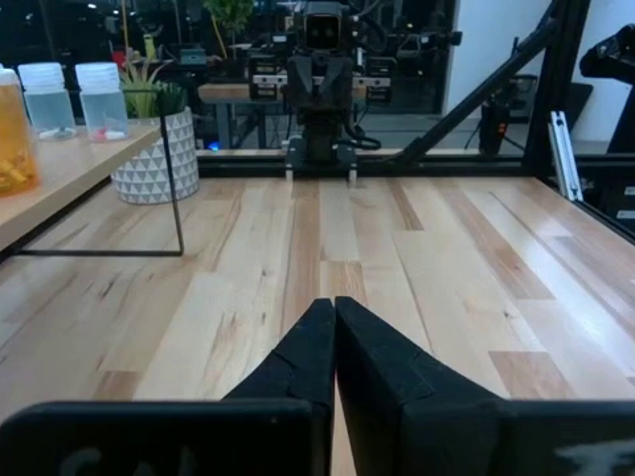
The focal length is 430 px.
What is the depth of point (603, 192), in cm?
70.8
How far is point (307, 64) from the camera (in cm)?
51.4
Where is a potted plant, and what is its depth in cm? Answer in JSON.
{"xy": [142, 177], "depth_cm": 61.9}
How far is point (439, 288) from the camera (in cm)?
41.9
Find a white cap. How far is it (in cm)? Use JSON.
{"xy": [97, 74], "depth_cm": 35.0}
